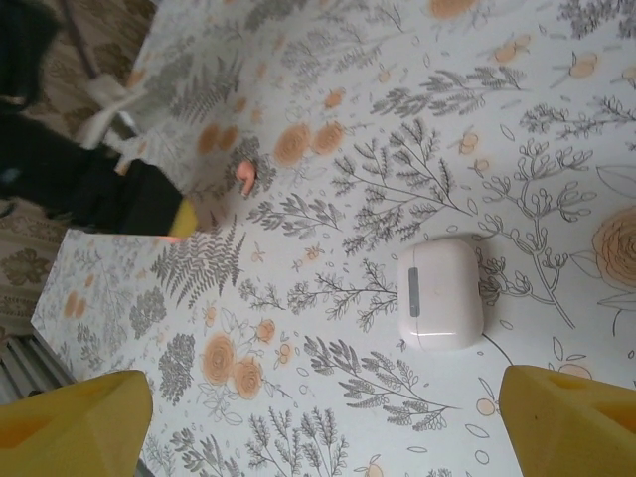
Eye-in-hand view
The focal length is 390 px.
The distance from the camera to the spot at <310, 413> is 25.1 cm.
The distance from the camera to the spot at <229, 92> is 44.8 cm.
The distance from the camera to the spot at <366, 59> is 32.0 cm.
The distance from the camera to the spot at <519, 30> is 24.0 cm.
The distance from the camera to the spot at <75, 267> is 58.9 cm.
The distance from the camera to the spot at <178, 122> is 51.1 cm.
